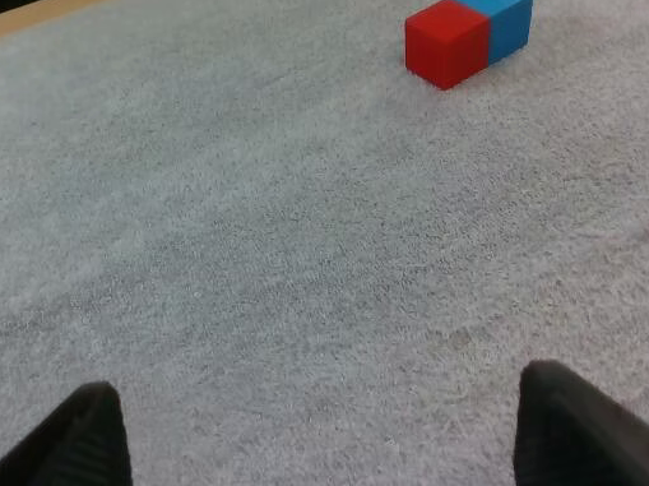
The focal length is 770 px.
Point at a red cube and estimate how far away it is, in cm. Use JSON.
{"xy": [449, 33], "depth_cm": 50.3}
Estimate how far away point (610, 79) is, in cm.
51.0
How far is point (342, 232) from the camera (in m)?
0.442
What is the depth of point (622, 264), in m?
0.401
